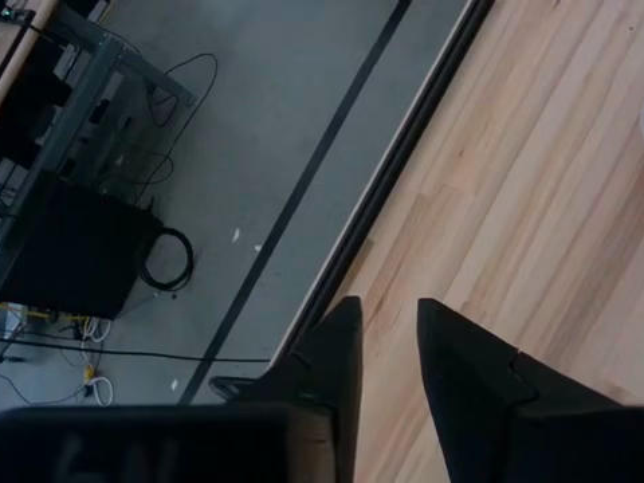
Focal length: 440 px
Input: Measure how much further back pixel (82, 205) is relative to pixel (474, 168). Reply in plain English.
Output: Looks like 1.62 m.
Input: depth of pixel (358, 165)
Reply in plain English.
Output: 1.78 m or so.
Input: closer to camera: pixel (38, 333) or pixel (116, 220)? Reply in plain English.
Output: Pixel (116, 220) is nearer.
